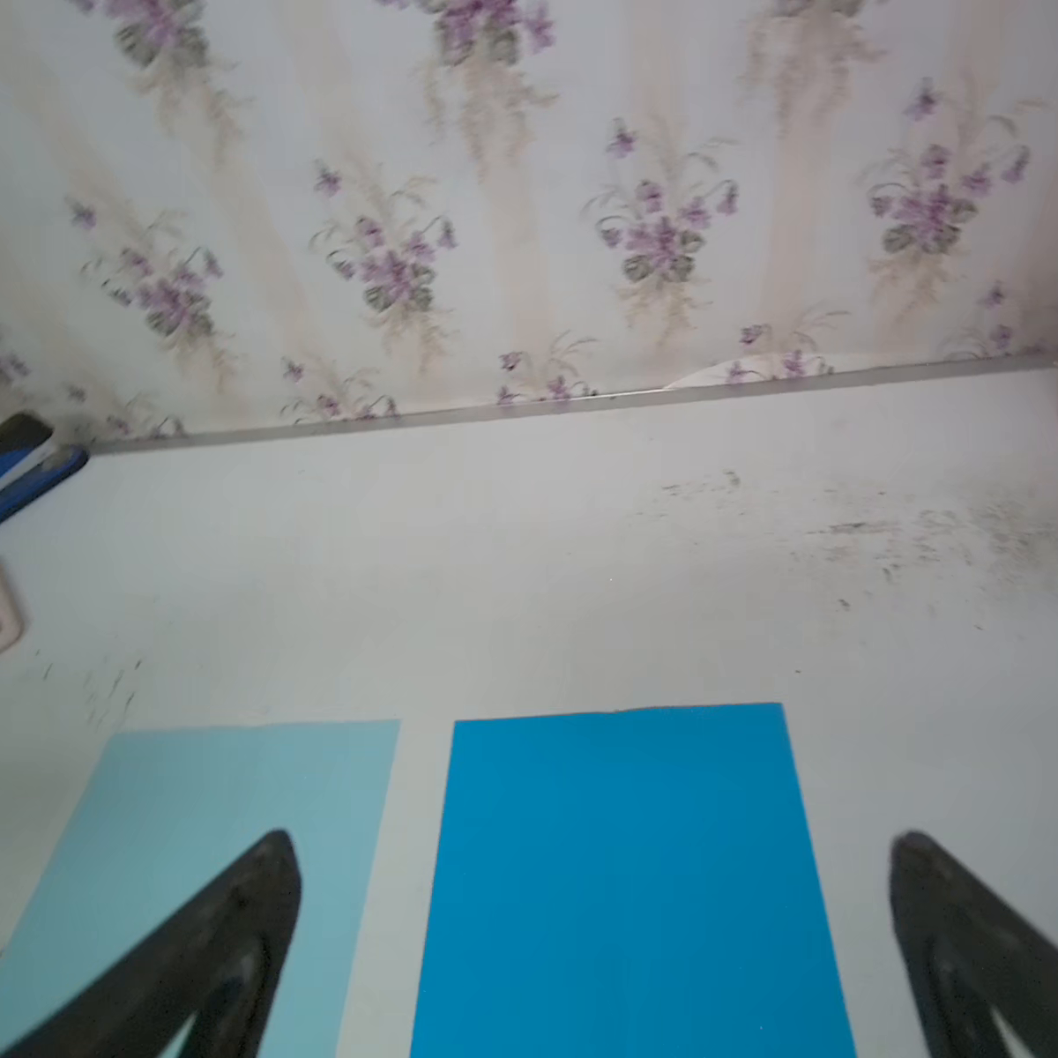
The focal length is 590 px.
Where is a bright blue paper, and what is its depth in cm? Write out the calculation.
Location: (626, 905)
Opposite edges: (435, 881), (817, 881)
Span in pixels = 817 - 435 = 382 px
Actual span ≈ 20.8 cm
Depth = focal length * actual span / span in pixels = 590 * 20.8 / 382 = 32.1 cm
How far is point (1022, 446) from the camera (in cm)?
47.9
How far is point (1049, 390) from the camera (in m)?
0.515
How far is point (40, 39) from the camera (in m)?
0.411
